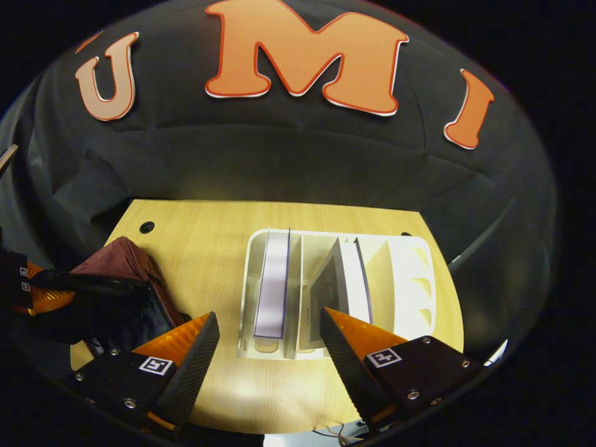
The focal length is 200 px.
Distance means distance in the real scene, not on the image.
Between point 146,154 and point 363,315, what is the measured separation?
60.9 cm

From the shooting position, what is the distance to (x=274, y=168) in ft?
1.58

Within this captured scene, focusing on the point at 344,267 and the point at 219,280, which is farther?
the point at 219,280

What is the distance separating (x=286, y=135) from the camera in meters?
0.39

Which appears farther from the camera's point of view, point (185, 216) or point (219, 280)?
point (185, 216)

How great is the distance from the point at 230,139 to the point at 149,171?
28.3 centimetres

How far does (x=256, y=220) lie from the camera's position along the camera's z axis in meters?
0.57

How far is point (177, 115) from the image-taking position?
304 millimetres

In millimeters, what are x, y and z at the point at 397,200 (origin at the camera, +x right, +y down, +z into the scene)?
(342, -90, 618)

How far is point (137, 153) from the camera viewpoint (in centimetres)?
37.5

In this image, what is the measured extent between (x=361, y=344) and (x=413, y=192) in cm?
63.6

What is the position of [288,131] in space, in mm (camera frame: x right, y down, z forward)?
(-10, -218, 377)

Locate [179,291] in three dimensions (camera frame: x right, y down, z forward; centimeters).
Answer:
(-26.4, 17.9, 37.2)

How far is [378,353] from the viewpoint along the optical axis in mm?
73

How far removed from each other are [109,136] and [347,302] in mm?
682

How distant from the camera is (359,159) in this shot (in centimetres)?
45.4

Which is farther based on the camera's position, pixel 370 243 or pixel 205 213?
pixel 205 213

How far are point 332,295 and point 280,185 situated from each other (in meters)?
0.37

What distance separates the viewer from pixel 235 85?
0.871 feet

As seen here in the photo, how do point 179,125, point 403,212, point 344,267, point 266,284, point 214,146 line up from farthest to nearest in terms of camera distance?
point 403,212
point 214,146
point 179,125
point 344,267
point 266,284

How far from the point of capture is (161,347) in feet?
0.23

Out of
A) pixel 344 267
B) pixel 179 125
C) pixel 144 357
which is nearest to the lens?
pixel 144 357

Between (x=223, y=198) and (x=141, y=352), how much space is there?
56.2cm
